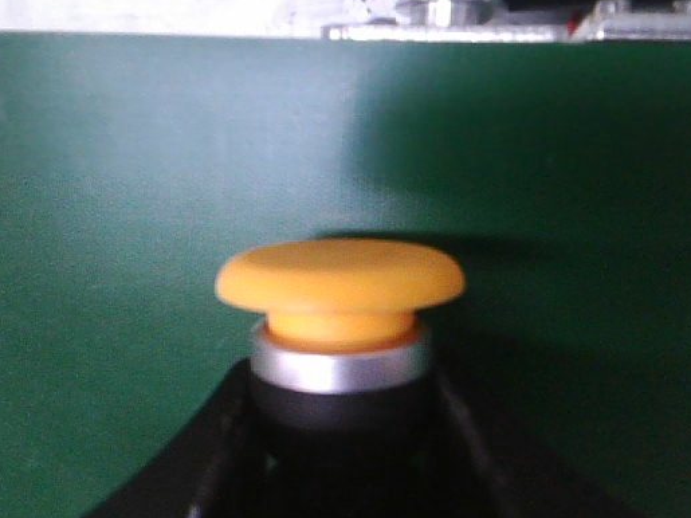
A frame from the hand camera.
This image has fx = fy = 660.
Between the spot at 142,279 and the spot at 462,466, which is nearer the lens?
It's the spot at 462,466.
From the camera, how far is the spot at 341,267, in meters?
The depth is 0.096 m.
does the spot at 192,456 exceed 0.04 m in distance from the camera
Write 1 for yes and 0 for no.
1
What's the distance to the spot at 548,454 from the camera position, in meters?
Close to 0.082 m.
